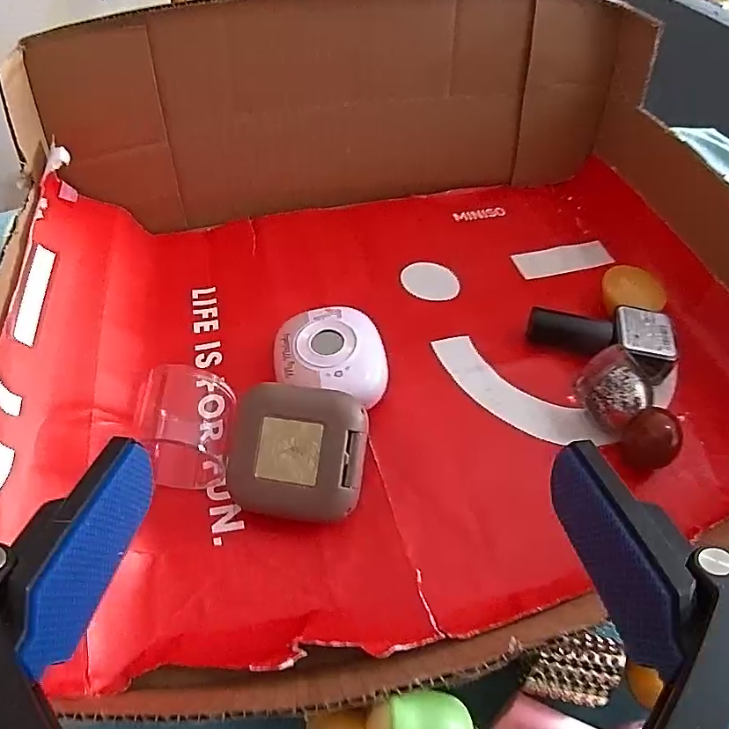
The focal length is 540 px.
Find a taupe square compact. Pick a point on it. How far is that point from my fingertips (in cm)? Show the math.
Where the fingertips would meet: pixel (347, 438), depth ≈ 13.1 cm
Taupe square compact: pixel (301, 440), depth ≈ 18.6 cm
Forward = object depth - fingertip depth = 18.6 - 13.1 = 5.5 cm
Right of the fingertips ≈ -1.6 cm
Down from the fingertips ≈ 1.6 cm
Straight-line distance = √(forward² + right² + down²) = √(5.5² + (-1.6)² + 1.6²) = 5.9 cm
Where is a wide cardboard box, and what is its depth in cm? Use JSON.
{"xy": [218, 110], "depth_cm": 27.6}
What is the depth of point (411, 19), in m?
0.263
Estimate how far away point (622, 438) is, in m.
0.204
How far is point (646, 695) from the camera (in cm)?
12.9
